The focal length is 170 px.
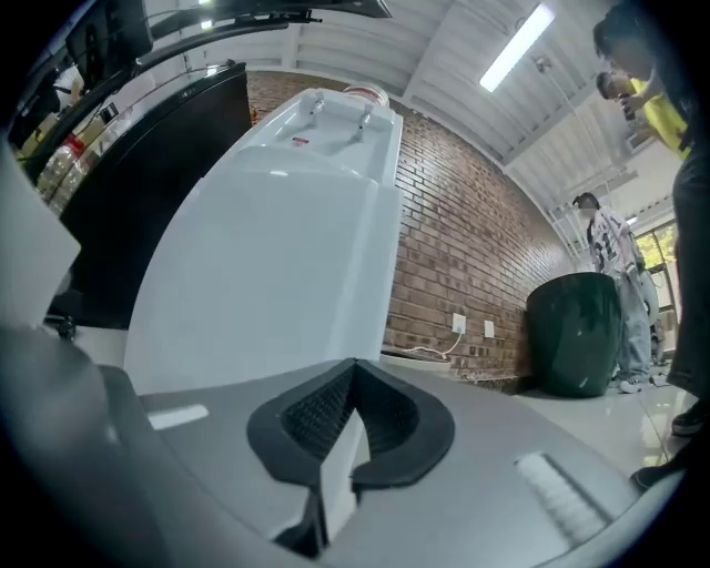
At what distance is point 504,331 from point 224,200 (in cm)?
129.0

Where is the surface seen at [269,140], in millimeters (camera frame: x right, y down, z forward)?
(-164, -267, 243)

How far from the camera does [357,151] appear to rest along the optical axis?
11.68 inches

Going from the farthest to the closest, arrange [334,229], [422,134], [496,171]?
1. [496,171]
2. [422,134]
3. [334,229]

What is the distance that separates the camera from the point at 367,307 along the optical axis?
0.188 m

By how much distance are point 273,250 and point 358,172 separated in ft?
0.704

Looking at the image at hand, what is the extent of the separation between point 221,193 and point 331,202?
152mm

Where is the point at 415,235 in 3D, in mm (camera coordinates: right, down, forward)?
(290, -212, 762)

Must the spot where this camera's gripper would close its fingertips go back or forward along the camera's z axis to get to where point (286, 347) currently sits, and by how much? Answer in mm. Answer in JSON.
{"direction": "forward", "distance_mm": 49}

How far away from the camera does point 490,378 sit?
67.3 cm

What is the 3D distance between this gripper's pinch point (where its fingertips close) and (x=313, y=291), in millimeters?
89

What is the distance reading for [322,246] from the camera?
0.191 metres

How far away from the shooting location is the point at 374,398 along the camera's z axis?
0.272 feet

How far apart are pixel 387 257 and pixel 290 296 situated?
12.7cm

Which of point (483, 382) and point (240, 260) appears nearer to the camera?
point (240, 260)

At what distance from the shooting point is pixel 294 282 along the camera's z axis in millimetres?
173

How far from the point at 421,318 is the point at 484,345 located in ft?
1.443

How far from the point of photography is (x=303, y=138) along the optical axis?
276mm

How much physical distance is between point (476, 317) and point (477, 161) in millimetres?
1625

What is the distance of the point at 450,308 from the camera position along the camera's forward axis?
0.707 metres

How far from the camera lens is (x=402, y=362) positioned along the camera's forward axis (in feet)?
0.741

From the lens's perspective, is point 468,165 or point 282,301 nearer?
point 282,301

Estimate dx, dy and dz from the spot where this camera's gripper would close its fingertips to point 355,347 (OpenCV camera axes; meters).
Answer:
(0.008, 0.020, 0.065)

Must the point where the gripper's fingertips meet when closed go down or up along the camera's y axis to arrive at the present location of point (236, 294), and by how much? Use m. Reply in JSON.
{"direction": "up", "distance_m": 0.038}

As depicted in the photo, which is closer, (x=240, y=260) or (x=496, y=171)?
(x=240, y=260)

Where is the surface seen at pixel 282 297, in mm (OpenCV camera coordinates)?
(-76, 19, 166)

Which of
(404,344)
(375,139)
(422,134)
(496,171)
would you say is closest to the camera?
(375,139)
